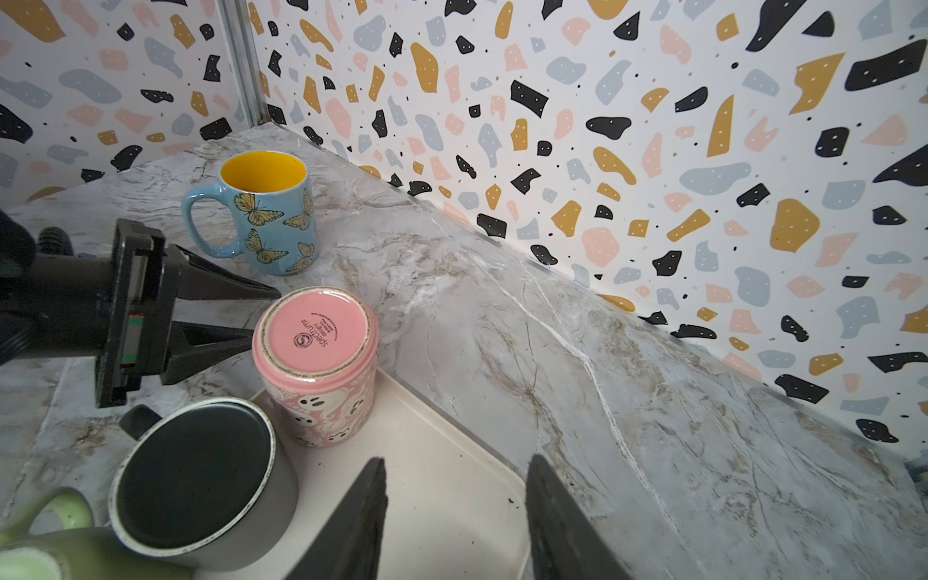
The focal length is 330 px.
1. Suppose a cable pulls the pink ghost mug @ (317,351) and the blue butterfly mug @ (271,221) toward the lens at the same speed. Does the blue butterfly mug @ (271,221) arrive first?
no
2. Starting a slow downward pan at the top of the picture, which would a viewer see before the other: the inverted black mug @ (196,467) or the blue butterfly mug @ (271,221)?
the blue butterfly mug
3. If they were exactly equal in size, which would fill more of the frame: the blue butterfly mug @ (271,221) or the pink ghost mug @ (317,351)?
the pink ghost mug
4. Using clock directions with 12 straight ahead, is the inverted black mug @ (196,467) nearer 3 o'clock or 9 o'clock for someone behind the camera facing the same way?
9 o'clock
